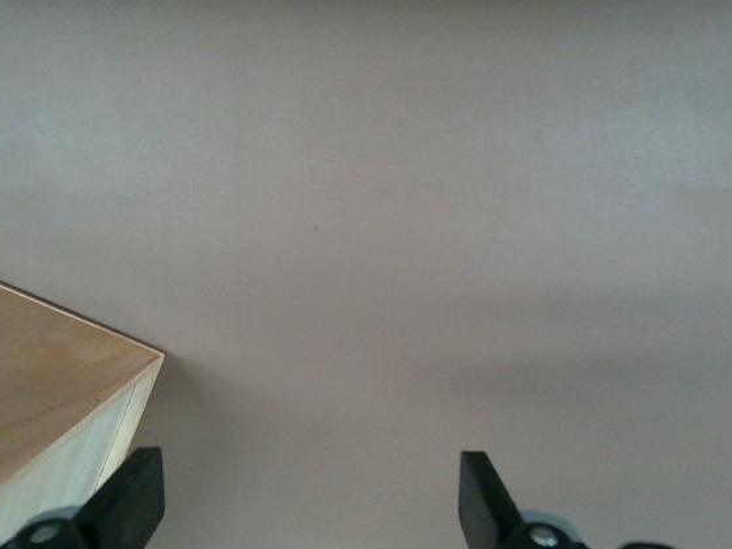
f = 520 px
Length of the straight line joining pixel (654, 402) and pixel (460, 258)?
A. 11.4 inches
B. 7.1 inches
A.

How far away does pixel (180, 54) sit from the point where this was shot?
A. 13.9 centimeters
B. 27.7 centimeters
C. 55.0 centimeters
C.

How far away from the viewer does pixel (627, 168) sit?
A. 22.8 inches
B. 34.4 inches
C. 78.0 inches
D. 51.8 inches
A.

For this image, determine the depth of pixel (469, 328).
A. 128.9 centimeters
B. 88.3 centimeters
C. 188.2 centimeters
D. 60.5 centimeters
D.

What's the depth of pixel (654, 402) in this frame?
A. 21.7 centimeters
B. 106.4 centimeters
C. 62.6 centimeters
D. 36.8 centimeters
C.

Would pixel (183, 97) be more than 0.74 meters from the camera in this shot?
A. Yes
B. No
B.

